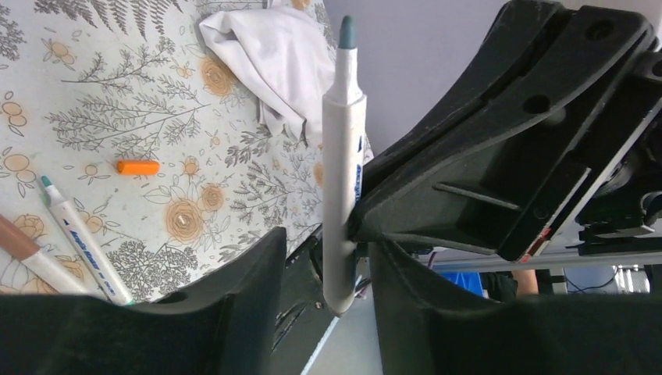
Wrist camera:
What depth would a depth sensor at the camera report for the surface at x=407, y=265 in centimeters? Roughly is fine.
10 centimeters
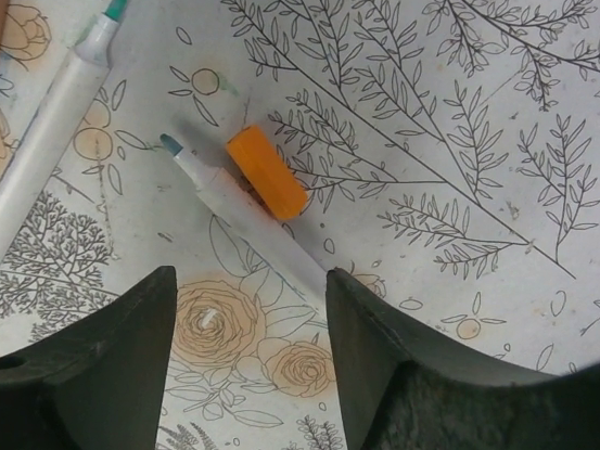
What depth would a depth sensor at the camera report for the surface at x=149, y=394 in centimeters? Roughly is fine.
10 centimeters
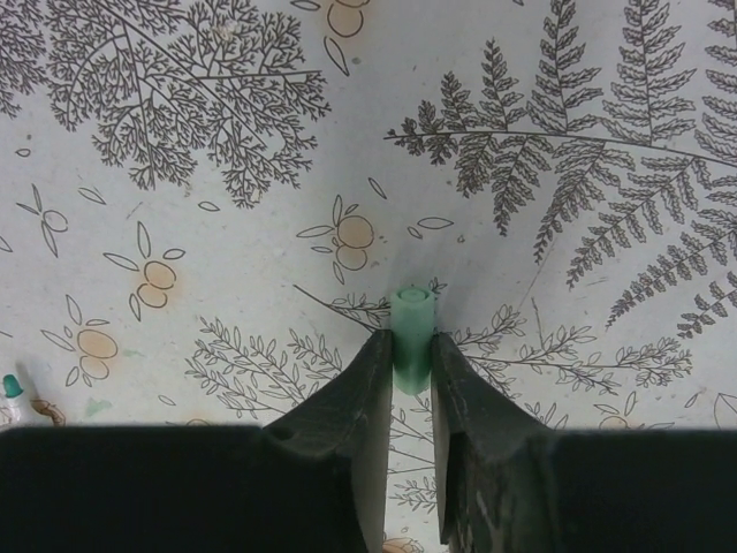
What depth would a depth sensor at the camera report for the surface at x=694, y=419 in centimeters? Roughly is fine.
15 centimeters
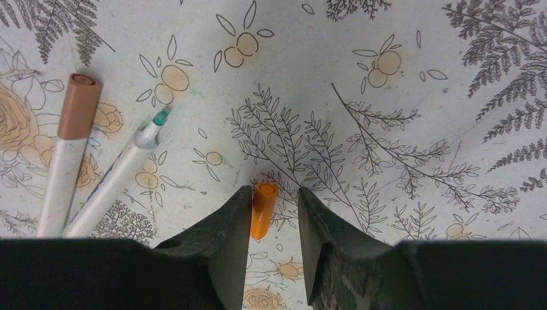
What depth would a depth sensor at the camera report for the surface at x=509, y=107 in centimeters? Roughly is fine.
12 centimeters
